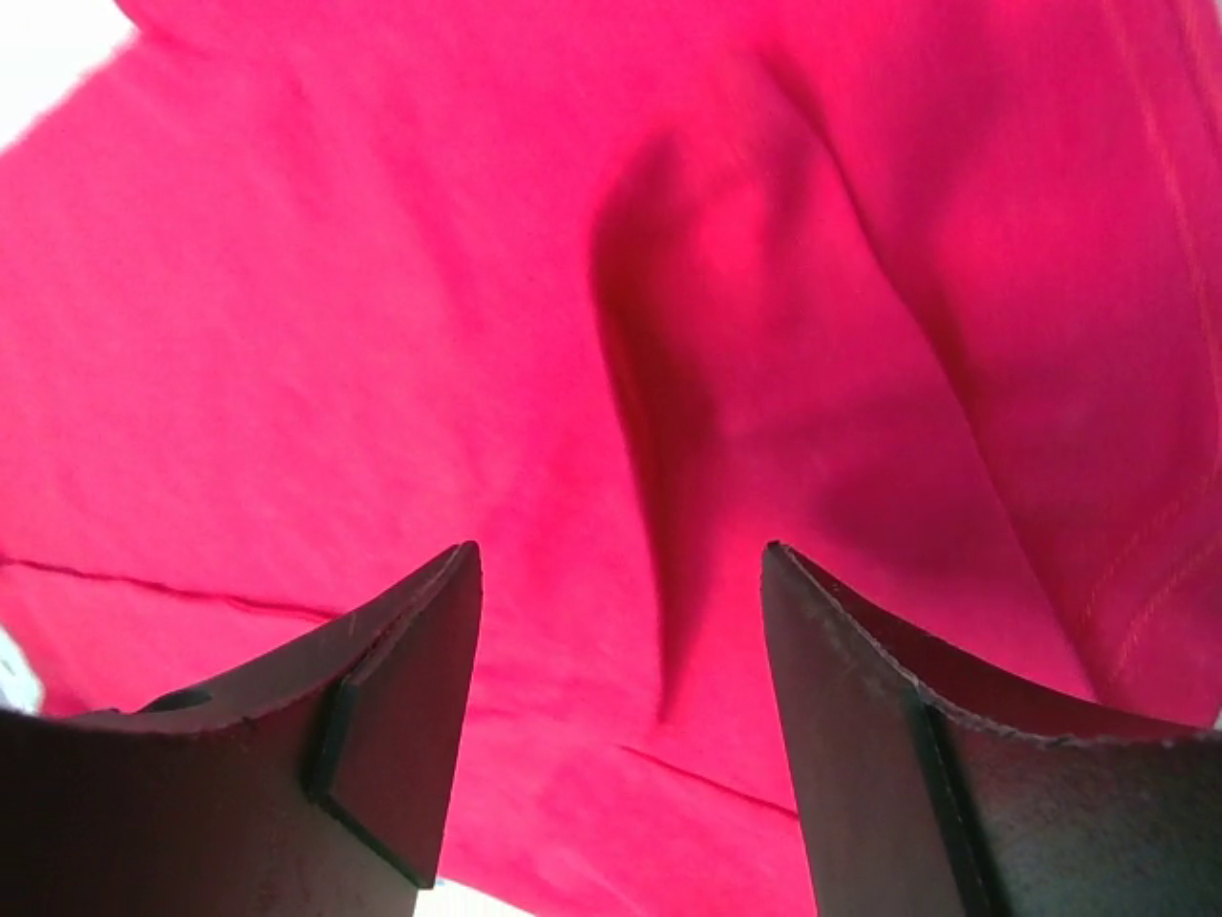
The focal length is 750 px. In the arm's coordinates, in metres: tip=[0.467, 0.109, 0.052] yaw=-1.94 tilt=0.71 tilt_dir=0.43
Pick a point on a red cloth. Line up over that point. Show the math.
Red cloth: at (371, 287)
Where the gripper would land: (700, 495)
Error right in the picture ≈ -0.099 m
Error up in the picture ≈ 0.041 m
Picture right, in the arm's axes = (cos(yaw), sin(yaw)) = (cos(-1.94), sin(-1.94)) = (-0.361, -0.933)
Picture up, in the arm's axes = (-sin(yaw), cos(yaw)) = (0.933, -0.361)
Move = error right * picture right + error up * picture up = -0.099 * (-0.361, -0.933) + 0.041 * (0.933, -0.361) = (0.074, 0.078) m
New position = tip + move = (0.467, 0.109) + (0.074, 0.078) = (0.541, 0.187) m
Length of the move = sqrt(0.074^2 + 0.078^2) = 0.108 m
Already lined up (within 0.02 m)? 0.108 >= 0.02, so no
